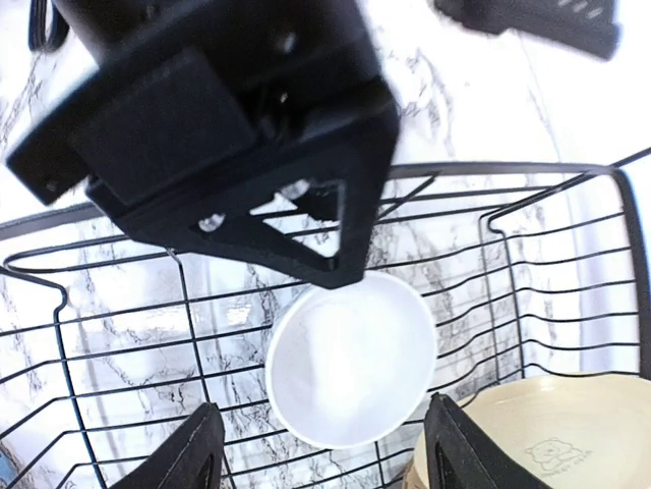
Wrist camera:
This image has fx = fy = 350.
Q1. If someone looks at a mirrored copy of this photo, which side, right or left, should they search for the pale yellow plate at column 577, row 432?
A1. Left

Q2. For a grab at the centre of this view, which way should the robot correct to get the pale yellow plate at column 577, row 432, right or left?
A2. Right

